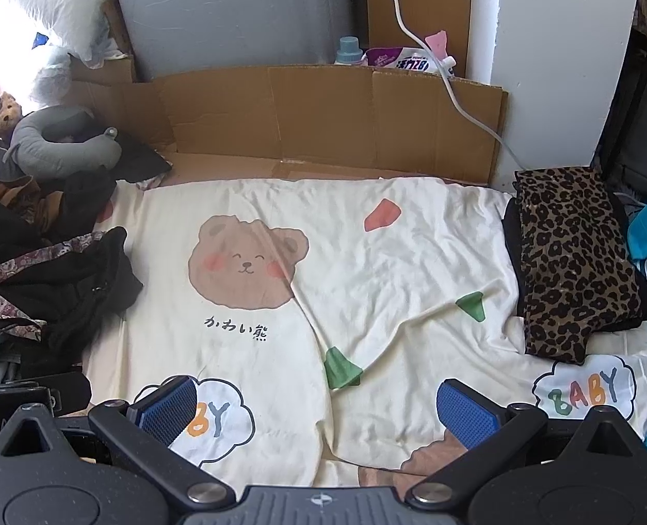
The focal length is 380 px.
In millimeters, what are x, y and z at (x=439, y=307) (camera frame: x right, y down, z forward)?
(160, 61, 508)

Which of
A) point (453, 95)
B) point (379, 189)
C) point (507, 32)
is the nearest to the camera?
point (507, 32)

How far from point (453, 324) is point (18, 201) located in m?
0.80

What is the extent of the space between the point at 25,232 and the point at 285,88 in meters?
0.56

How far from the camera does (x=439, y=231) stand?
60.3 centimetres

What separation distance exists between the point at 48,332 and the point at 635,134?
1152 mm

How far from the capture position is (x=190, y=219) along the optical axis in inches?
27.04

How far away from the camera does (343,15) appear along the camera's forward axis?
72.6 centimetres

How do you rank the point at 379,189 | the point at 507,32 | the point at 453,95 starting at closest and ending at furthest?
the point at 507,32 → the point at 453,95 → the point at 379,189

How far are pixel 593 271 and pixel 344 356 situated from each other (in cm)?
37.6

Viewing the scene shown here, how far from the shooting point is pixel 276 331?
522 millimetres

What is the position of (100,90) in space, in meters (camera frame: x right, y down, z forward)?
(-0.535, -0.426, 0.746)

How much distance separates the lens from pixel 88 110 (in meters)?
0.79

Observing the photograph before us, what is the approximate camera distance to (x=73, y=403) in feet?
0.43

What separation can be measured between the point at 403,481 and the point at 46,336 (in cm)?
53.5

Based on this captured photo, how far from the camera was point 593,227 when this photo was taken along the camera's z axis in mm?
487

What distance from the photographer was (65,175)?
0.65 m

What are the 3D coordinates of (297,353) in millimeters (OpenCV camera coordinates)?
(-34, 119, 495)

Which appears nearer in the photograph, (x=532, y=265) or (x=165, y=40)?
(x=532, y=265)

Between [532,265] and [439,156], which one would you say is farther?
[439,156]

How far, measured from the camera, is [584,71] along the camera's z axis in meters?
0.46
